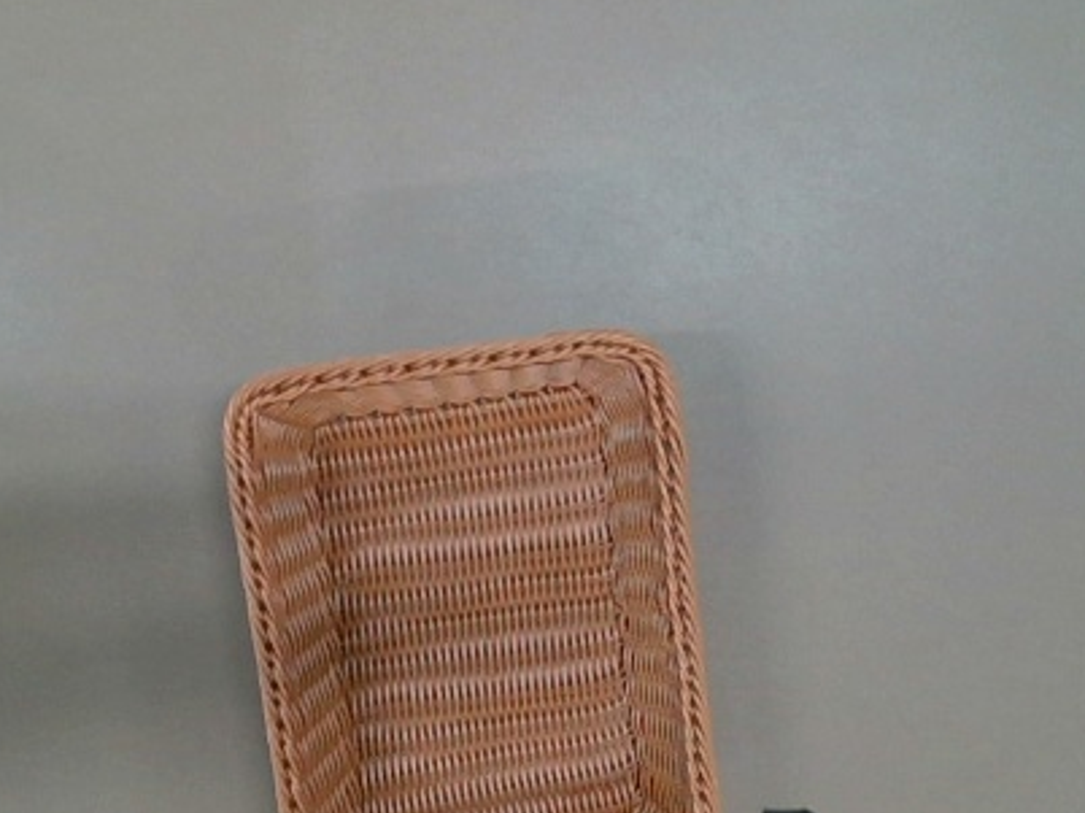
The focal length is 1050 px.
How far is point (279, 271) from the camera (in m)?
0.608
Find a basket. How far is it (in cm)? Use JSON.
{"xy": [468, 544], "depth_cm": 62.7}
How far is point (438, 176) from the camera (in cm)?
60.2
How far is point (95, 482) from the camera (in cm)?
62.3
